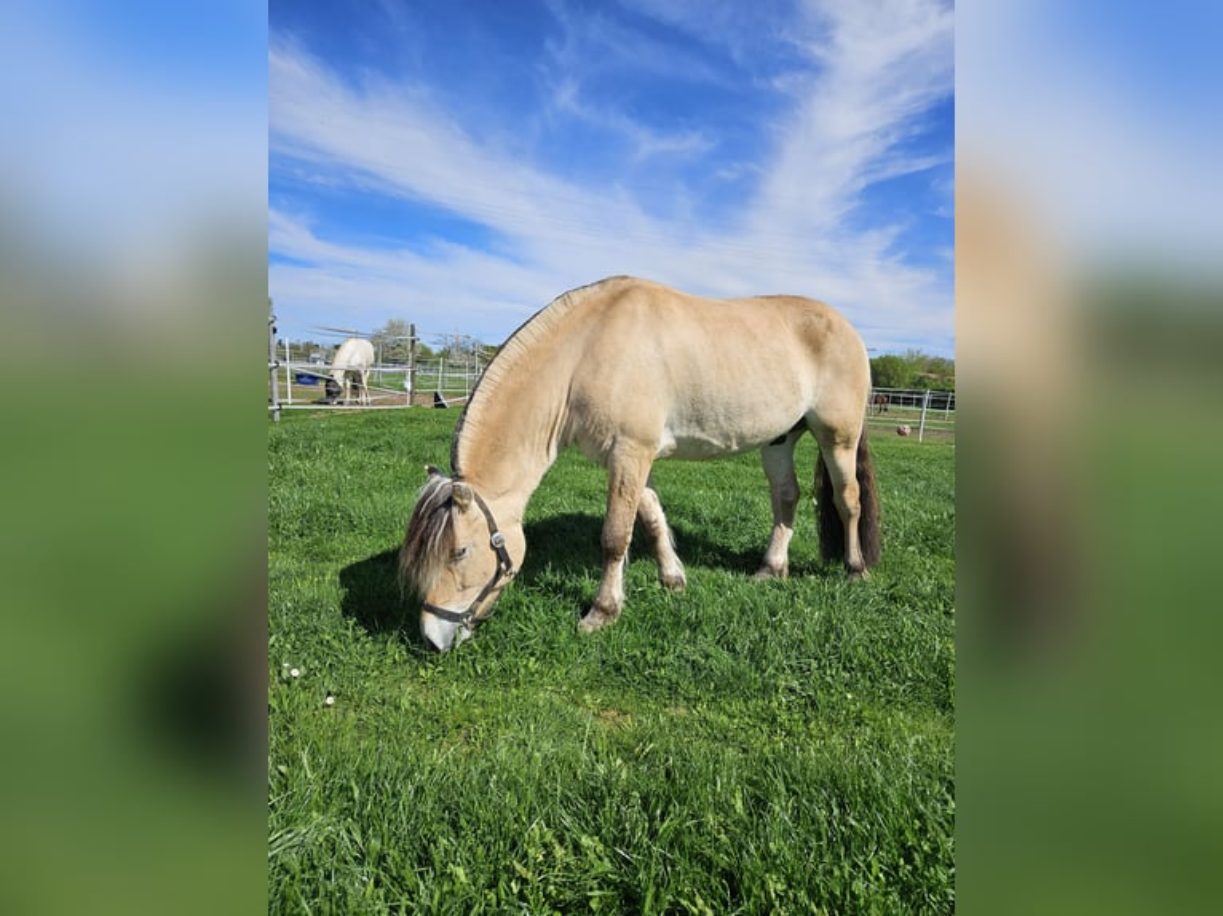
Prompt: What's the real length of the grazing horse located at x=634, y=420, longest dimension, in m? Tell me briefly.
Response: About 1.95 m, I think.

